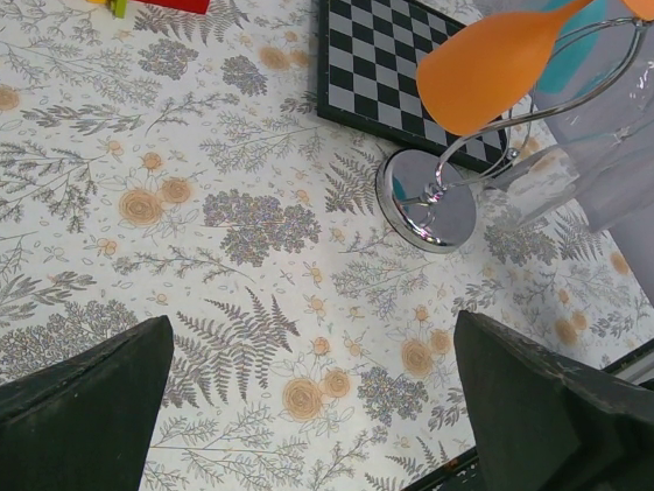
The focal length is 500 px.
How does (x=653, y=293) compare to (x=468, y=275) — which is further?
(x=653, y=293)

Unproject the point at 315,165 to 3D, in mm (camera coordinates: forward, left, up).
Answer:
(602, 14, 96)

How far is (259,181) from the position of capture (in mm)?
553

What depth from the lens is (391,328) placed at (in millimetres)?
548

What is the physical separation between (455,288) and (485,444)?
511mm

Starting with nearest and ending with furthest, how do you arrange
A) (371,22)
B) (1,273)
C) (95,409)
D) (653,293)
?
(95,409), (1,273), (371,22), (653,293)

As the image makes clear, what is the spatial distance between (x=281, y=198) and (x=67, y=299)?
241 mm

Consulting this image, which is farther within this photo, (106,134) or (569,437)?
(106,134)

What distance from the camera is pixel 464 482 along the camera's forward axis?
19.83 inches

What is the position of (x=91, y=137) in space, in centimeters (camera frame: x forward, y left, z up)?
(48.5, 22.9, 10.5)

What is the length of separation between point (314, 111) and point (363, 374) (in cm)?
33.4

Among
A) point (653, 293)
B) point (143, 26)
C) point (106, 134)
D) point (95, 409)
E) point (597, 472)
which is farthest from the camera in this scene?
point (653, 293)

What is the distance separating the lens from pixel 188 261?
1.557ft

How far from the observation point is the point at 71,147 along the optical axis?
1.546 feet

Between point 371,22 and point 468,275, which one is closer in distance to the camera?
point 468,275

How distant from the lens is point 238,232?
1.684 ft

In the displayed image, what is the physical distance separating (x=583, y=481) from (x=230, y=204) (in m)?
0.475

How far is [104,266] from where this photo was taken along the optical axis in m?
0.436

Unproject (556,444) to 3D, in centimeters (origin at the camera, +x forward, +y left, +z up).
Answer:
(8.5, -4.0, -3.4)

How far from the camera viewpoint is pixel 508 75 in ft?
1.332

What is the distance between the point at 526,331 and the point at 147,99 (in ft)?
1.746

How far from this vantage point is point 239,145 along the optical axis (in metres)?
0.562

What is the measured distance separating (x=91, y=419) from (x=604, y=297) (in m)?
0.803
